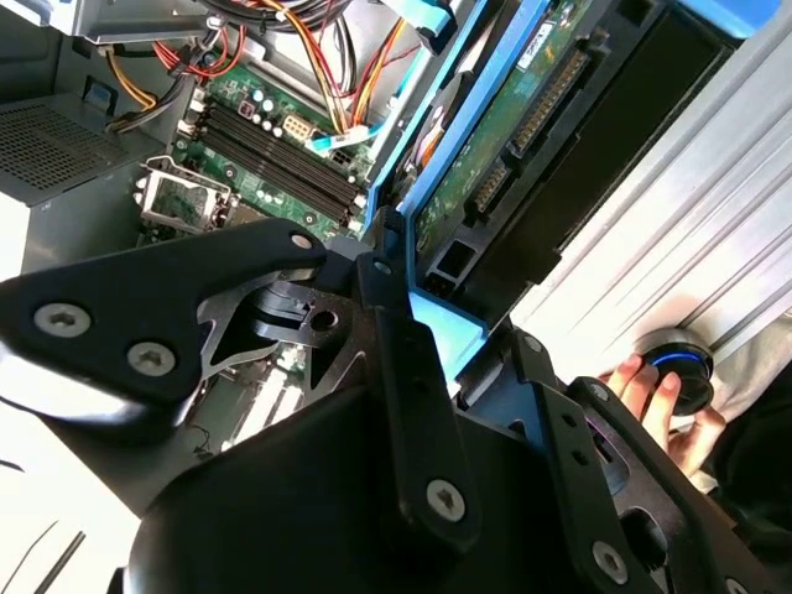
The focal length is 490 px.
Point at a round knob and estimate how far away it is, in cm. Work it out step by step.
Location: (683, 361)
Opposite edges: (660, 328), (706, 408)
Size in pixels = √((706 − 660)² + (408 − 328)²) = 92 px
Real size ≈ 7.6 cm
Distance = focal length × real size ÷ size in pixels = 490 × 7.6 ÷ 92 = 40.5 cm
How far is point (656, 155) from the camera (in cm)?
37.2
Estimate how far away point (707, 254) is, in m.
0.405
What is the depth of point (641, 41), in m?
0.094
